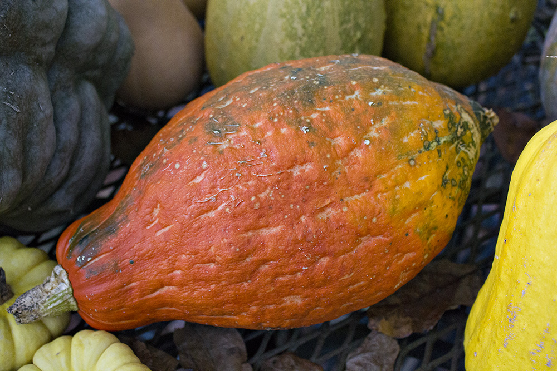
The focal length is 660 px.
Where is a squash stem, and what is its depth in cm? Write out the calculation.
Location: (45, 298)
Endpoints: (14, 316), (71, 284)
Apparent size = sqrt((71 - 14)**2 + (316 - 284)**2) = 65 px
Real size ~ 4.2 cm
Distance = focal length * real size / apparent size = 660 * 4.2 / 65 = 42.6 cm
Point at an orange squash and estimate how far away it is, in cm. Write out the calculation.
Location: (281, 198)
Endpoints: (10, 308), (494, 115)
Apparent size = sqrt((494 - 10)**2 + (308 - 115)**2) = 521 px
Real size ~ 32.8 cm
Distance = focal length * real size / apparent size = 660 * 32.8 / 521 = 41.6 cm
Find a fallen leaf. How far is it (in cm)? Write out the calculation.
Location: (425, 299)
Endpoints: (370, 328), (478, 271)
Apparent size = sqrt((478 - 370)**2 + (328 - 271)**2) = 122 px
Real size ~ 9.0 cm
Distance = focal length * real size / apparent size = 660 * 9.0 / 122 = 48.7 cm
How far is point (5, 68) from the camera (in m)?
0.403
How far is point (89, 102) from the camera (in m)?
0.486
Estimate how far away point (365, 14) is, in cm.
53.0
